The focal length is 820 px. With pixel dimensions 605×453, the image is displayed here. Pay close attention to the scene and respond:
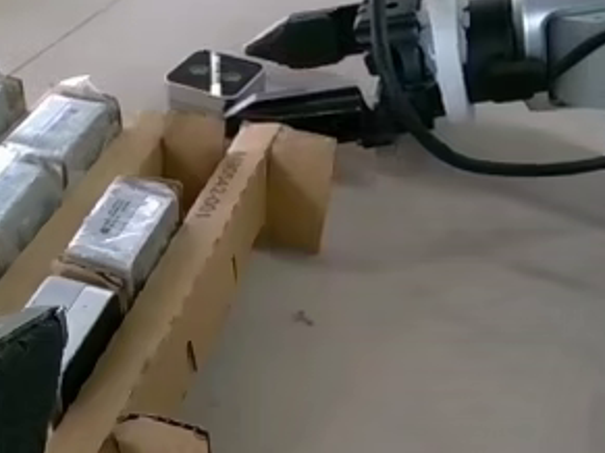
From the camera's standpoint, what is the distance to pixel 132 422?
19.8 cm

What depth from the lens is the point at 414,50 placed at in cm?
34.1

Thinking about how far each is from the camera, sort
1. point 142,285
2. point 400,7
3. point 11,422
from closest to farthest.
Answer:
point 11,422 → point 142,285 → point 400,7

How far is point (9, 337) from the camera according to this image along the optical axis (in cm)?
8.4

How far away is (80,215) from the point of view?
276mm

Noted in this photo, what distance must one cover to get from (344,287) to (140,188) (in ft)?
0.280

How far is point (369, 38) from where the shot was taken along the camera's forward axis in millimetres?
350

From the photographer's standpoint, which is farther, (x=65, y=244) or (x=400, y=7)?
(x=400, y=7)

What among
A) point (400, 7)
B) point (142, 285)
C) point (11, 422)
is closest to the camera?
point (11, 422)

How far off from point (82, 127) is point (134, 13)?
203mm

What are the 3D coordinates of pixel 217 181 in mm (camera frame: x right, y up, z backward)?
(-31, 16, -297)

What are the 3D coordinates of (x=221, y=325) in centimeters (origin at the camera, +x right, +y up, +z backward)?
(-2.9, -3.5, -28.7)

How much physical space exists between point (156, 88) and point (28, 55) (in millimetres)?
75

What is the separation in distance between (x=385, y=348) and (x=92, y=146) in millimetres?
128

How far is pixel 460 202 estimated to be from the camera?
1.171 feet

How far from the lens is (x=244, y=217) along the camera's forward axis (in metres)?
0.294

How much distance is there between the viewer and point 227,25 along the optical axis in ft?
1.554

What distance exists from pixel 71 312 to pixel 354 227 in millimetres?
145

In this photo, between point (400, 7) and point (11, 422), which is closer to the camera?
point (11, 422)

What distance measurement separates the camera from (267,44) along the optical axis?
0.393 meters

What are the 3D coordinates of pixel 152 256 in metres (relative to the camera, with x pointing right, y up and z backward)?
(-0.048, -0.010, -0.260)

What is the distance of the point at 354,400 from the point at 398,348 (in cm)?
3.0
